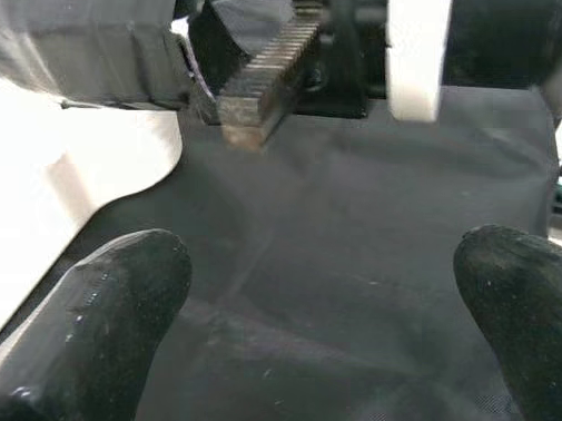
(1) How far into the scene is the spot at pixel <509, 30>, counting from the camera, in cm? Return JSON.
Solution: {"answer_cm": 7.7}
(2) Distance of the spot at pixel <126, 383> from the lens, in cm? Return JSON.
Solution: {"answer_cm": 6.8}
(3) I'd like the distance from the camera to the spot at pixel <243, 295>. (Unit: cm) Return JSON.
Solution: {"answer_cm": 15.3}
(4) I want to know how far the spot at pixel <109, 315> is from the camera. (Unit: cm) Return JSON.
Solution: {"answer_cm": 6.4}
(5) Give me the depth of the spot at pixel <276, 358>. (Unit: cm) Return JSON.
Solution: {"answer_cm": 13.7}
